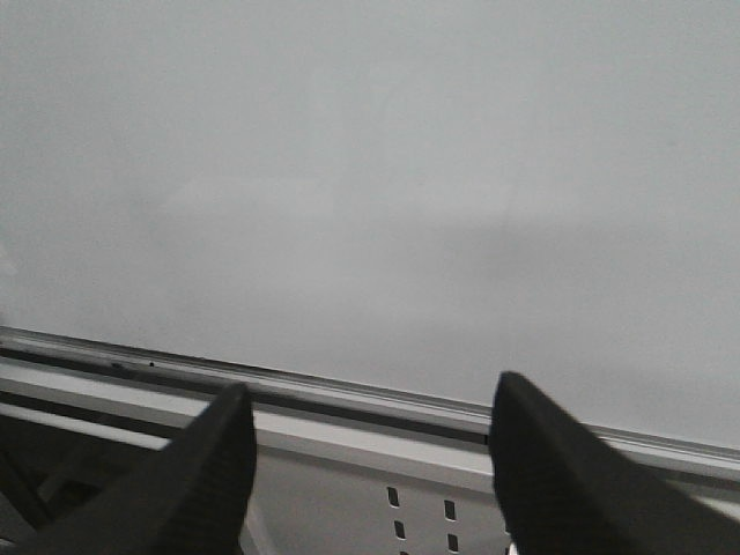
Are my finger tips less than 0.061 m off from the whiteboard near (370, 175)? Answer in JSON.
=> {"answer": false}
